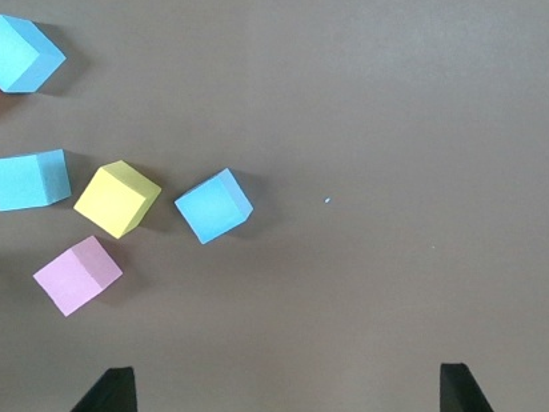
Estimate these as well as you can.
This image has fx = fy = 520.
Question: If the image is turned a quarter turn clockwise, does the blue block at pixel (13, 51) end up lower or higher than the yellow block at pixel (120, 194)?
Answer: Higher.

Question: To get the blue block at pixel (13, 51) out of the picture by the longest sideways route, do I slide it left or right?
Answer: Right.

Question: In standard image pixel coordinates, would the check x(the yellow block at pixel (120, 194)) > x(the blue cube at pixel (215, 207)) pass?
Answer: No.

Question: If I tell a helper to swap the blue cube at pixel (215, 207) with the pink block at pixel (75, 278), in which direction would they carry the pink block at pixel (75, 278) across the image, right or left?
Answer: Right.

Question: After a pan to centre the pink block at pixel (75, 278) that goes twice as far as needed, on which side of centre does the pink block at pixel (75, 278) end up, right or left?
Answer: Right.

